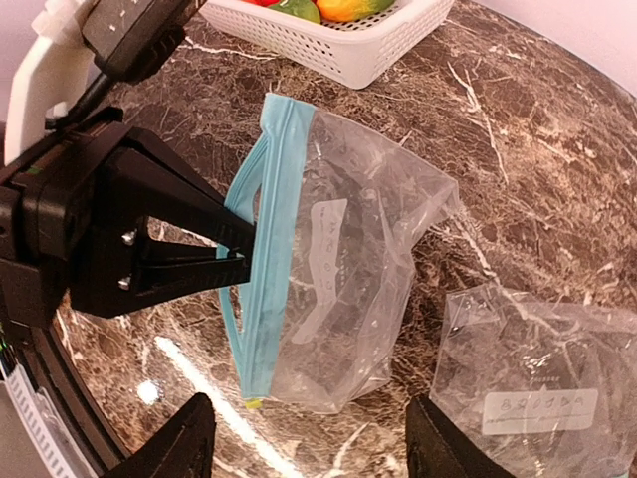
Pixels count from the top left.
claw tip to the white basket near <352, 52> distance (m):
0.276
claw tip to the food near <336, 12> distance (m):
0.420
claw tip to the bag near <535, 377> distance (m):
0.229
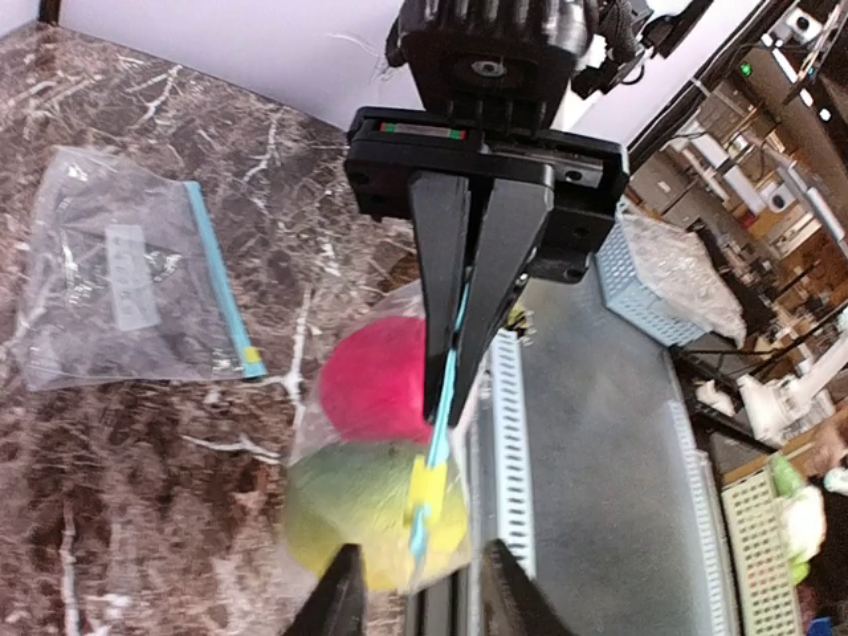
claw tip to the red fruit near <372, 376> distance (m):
0.110
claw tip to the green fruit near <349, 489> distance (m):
0.057
